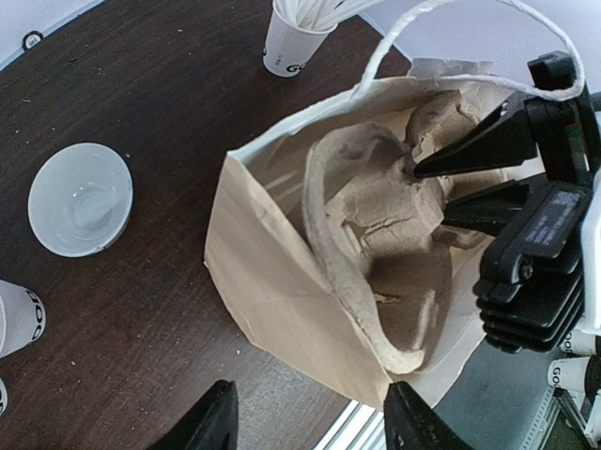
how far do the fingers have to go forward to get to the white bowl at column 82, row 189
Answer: Roughly 21.6 cm
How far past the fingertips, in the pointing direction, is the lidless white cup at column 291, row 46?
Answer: Roughly 36.6 cm
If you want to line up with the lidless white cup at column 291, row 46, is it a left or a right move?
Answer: Left
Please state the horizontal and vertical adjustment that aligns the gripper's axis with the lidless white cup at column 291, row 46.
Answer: 2.8 cm left, 16.1 cm up
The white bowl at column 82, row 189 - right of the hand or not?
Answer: No
